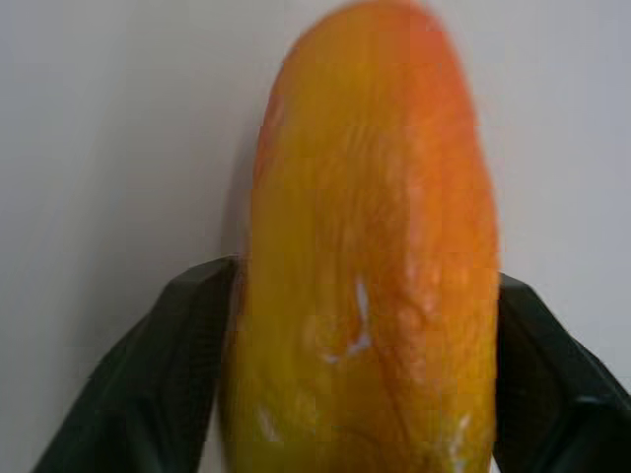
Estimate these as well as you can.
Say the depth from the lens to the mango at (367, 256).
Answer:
Approx. 56 millimeters
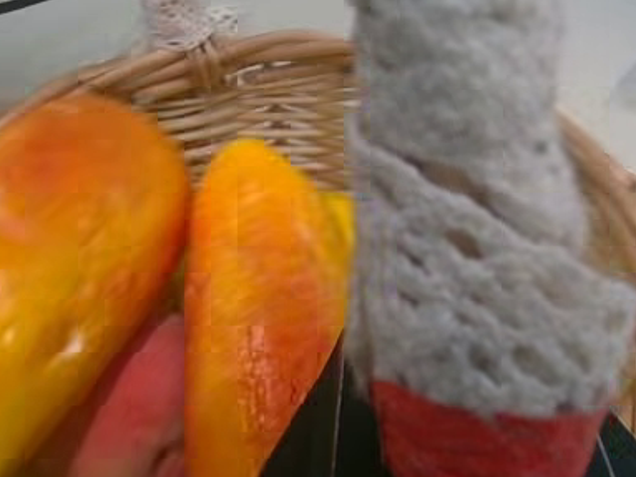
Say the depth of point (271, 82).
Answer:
Approx. 225 millimeters
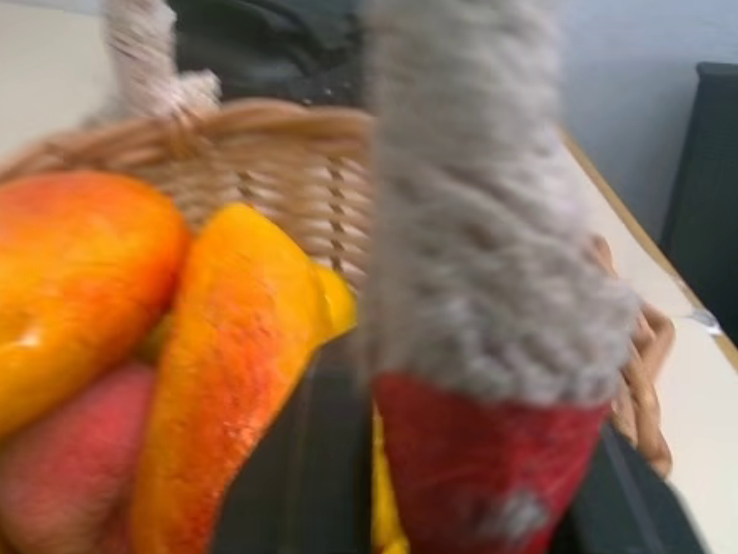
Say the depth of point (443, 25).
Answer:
Approx. 54 millimeters
